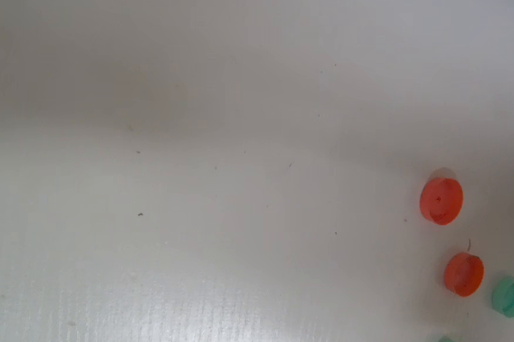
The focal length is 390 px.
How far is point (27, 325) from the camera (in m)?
0.169
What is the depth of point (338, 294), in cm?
22.7
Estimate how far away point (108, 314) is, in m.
0.181
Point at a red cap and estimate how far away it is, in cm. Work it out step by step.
Position in the image: (440, 204)
Opposite edges: (441, 178), (441, 225)
Apparent size = 225 - 178 = 47 px
True size ≈ 2.7 cm
Depth = focal length × true size / apparent size = 390 × 2.7 / 47 = 22.4 cm
